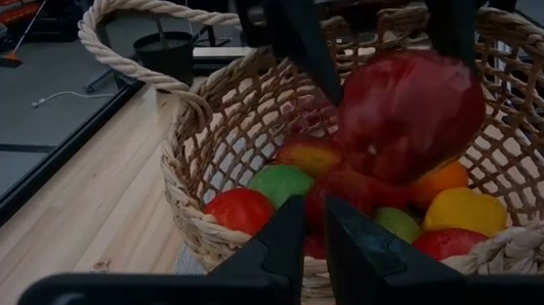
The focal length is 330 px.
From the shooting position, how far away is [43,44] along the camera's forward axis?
426.2 centimetres

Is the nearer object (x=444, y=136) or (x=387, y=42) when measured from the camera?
(x=444, y=136)

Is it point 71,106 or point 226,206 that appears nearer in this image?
point 226,206

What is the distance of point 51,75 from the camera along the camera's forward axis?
3474 mm

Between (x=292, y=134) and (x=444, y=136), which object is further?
(x=292, y=134)

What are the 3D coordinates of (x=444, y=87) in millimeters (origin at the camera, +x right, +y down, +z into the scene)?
(86, -32, 160)

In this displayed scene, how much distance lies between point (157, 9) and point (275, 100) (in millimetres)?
135

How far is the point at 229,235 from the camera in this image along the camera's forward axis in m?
0.164

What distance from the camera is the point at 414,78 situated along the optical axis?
0.539 feet

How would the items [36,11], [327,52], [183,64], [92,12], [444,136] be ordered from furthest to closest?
[36,11] > [183,64] > [92,12] > [327,52] > [444,136]

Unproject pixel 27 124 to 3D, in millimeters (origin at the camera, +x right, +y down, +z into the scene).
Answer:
(-1914, -220, 2673)

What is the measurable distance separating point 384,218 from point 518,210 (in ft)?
0.416

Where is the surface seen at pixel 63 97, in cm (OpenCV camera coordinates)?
(-186.2, -48.9, 304.0)

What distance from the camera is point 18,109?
2.895 m

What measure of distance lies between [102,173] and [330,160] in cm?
34.6

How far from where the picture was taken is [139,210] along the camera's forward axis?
1.417 ft

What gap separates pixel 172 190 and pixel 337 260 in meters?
0.130

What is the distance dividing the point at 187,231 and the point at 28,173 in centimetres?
43.6

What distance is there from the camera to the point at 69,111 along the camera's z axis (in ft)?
9.237

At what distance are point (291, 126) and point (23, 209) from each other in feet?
1.227

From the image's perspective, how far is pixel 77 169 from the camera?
513 mm

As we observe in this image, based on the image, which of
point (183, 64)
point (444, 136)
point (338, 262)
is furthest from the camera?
point (183, 64)

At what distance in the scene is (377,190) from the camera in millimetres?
312
